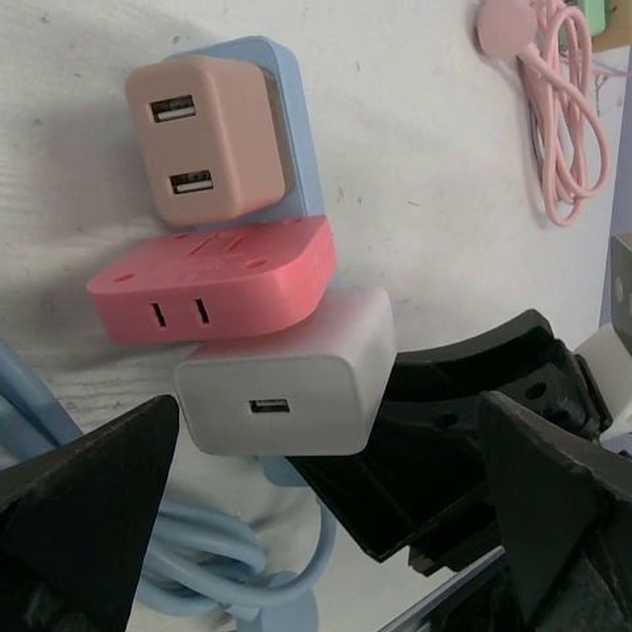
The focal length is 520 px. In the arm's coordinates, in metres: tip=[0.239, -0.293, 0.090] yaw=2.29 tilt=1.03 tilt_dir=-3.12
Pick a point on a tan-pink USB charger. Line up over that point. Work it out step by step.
Tan-pink USB charger: pixel (207, 138)
Going straight down, the gripper lands at: (327, 405)
Offset right in the image ≈ -0.027 m
Offset up in the image ≈ 0.072 m
Image right, in the arm's axes = (cos(yaw), sin(yaw)) = (cos(2.29), sin(2.29)) = (-0.659, 0.752)
Image up, in the arm's axes = (-sin(yaw), cos(yaw)) = (-0.752, -0.659)
Move = offset right * image right + offset up * image up = -0.027 * (-0.659, 0.752) + 0.072 * (-0.752, -0.659) = (-0.036, -0.068) m
New position = tip + move = (0.239, -0.293) + (-0.036, -0.068) = (0.203, -0.361) m
Distance to move = sqrt((-0.036)^2 + (-0.068)^2) = 0.077 m
Already lined up (within 0.02 m)? 0.077 >= 0.02, so no
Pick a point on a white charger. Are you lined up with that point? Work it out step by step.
White charger: pixel (285, 375)
Going straight down, the gripper lands at: (327, 405)
Offset right in the image ≈ -0.016 m
Offset up in the image ≈ 0.011 m
Image right, in the arm's axes = (cos(yaw), sin(yaw)) = (cos(2.29), sin(2.29)) = (-0.659, 0.752)
Image up, in the arm's axes = (-sin(yaw), cos(yaw)) = (-0.752, -0.659)
Move = offset right * image right + offset up * image up = -0.016 * (-0.659, 0.752) + 0.011 * (-0.752, -0.659) = (0.002, -0.019) m
New position = tip + move = (0.239, -0.293) + (0.002, -0.019) = (0.241, -0.312) m
Distance to move = sqrt(0.002^2 + (-0.019)^2) = 0.019 m
Lined up (within 0.02 m)? 0.019 < 0.02, so yes
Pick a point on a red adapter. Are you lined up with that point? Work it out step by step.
Red adapter: pixel (210, 279)
Going straight down, the gripper lands at: (327, 405)
Offset right in the image ≈ -0.029 m
Offset up in the image ≈ 0.036 m
Image right, in the arm's axes = (cos(yaw), sin(yaw)) = (cos(2.29), sin(2.29)) = (-0.659, 0.752)
Image up, in the arm's axes = (-sin(yaw), cos(yaw)) = (-0.752, -0.659)
Move = offset right * image right + offset up * image up = -0.029 * (-0.659, 0.752) + 0.036 * (-0.752, -0.659) = (-0.008, -0.046) m
New position = tip + move = (0.239, -0.293) + (-0.008, -0.046) = (0.231, -0.339) m
Distance to move = sqrt((-0.008)^2 + (-0.046)^2) = 0.047 m
Lined up (within 0.02 m)? 0.047 >= 0.02, so no
